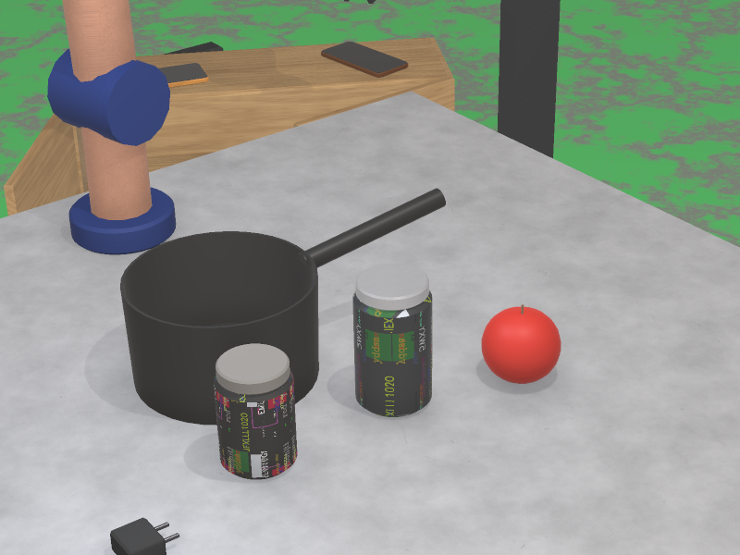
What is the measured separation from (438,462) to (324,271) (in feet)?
1.305

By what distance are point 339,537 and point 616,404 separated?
342mm

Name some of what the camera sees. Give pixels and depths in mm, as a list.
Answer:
- charger [140, 538]: 1308 mm

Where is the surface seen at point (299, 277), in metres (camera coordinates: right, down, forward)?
(-0.075, 0.000, 1.588)

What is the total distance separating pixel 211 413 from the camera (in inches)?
58.60

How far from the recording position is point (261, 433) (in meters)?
1.384

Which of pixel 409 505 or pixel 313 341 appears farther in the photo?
pixel 313 341

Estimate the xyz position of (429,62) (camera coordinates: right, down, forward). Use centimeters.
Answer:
(10.3, -37.0, 258.2)

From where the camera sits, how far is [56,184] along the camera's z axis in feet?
7.879

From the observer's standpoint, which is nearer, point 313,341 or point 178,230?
point 313,341

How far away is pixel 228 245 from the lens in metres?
1.615

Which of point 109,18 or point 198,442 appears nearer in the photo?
point 198,442

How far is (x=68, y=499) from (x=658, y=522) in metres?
0.541

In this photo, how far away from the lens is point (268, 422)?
4.528 ft

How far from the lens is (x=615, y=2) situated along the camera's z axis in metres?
5.165

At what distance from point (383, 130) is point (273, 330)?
0.715 metres

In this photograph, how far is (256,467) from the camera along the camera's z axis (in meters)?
1.402

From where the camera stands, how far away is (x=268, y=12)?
16.862ft
